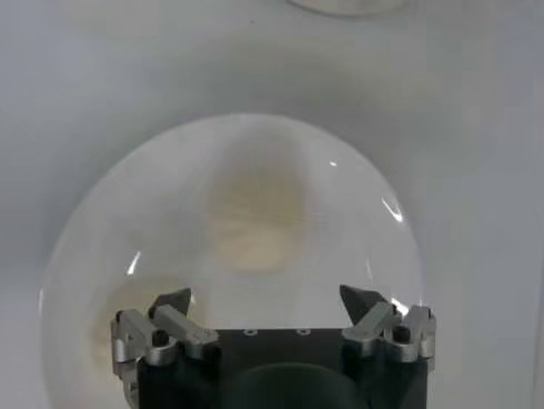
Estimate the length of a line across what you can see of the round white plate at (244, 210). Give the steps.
Physical size ≈ 28.7 cm
Opposite edges: (42, 307), (386, 183)
Size in pixels = √((386 - 42)² + (307 - 183)²) = 366 px
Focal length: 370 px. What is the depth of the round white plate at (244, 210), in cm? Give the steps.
Distance from the camera = focal length · physical size / size in pixels = 370 · 28.7 / 366 = 29.0 cm
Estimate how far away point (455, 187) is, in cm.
37.3
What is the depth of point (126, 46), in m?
0.277
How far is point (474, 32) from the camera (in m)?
0.373
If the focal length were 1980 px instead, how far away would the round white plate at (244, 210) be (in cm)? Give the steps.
Distance from the camera = focal length · physical size / size in pixels = 1980 · 28.7 / 366 = 155.3 cm
